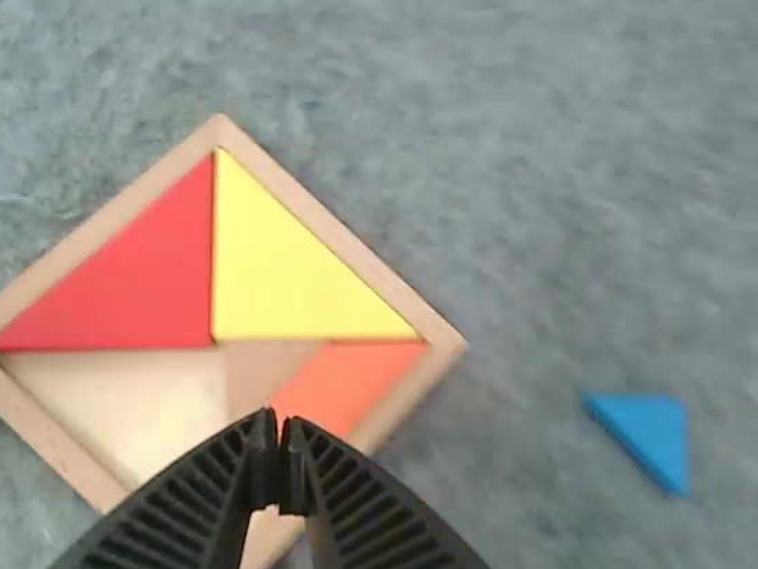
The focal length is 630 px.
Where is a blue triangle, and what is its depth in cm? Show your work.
Pixel: (642, 434)
Opposite edges: (626, 452), (679, 400)
Apparent span = sqrt((679 - 626)^2 + (452 - 400)^2) = 74 px
Actual span: about 2.6 cm
Distance from the camera = focal length * actual span / apparent span = 630 * 2.6 / 74 = 22.1 cm
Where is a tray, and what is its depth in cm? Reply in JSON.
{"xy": [137, 395], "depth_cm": 20.5}
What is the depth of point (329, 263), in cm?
21.4
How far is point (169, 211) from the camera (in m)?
0.212
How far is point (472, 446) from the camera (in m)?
0.216
